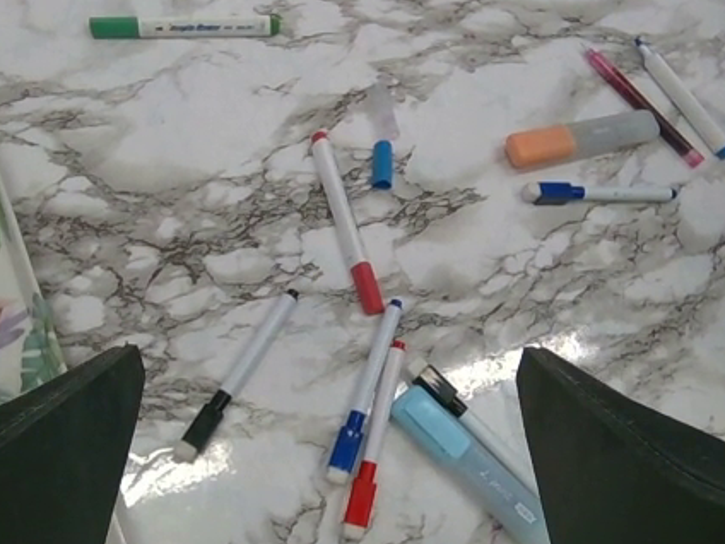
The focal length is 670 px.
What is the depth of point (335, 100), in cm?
45.0
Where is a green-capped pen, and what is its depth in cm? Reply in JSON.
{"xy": [185, 28], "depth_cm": 44.1}
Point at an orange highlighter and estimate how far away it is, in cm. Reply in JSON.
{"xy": [580, 141], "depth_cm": 45.1}
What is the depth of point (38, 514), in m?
0.102
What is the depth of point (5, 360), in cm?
35.2
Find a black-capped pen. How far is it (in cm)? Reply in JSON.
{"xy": [236, 377], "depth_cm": 36.9}
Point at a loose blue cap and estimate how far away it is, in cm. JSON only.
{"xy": [383, 165], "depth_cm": 42.8}
